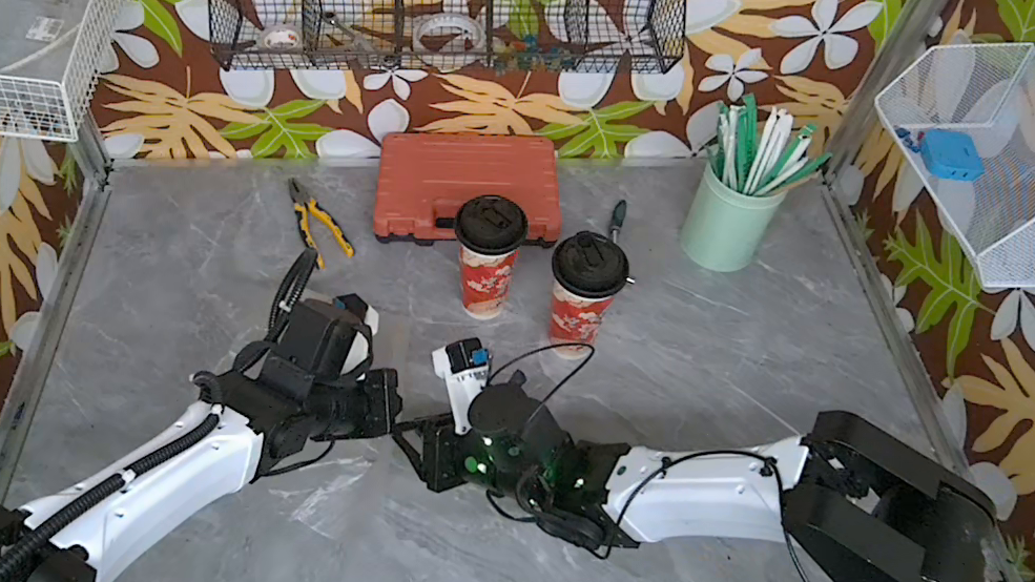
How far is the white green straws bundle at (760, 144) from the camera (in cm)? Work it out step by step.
Physical size: about 12.7 cm
Edge pixels: (710, 144), (810, 144)
Size in pixels = 810 - 710 = 100 px
Focal length: about 770 px
Depth = focal length * physical size / size in pixels = 770 * 12.7 / 100 = 97.8 cm
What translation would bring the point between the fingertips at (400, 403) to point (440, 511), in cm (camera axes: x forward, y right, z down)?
1.6, 4.5, 12.6
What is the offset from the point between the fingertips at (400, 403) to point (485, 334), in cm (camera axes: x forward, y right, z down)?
17.3, 10.9, -5.7
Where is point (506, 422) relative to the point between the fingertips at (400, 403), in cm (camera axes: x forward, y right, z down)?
-20.7, 9.8, -2.7
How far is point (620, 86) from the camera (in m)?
1.153
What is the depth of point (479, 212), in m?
0.932
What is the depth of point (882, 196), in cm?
116.4
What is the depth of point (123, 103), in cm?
118.2
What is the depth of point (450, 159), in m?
1.186
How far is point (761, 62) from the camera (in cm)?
112.7
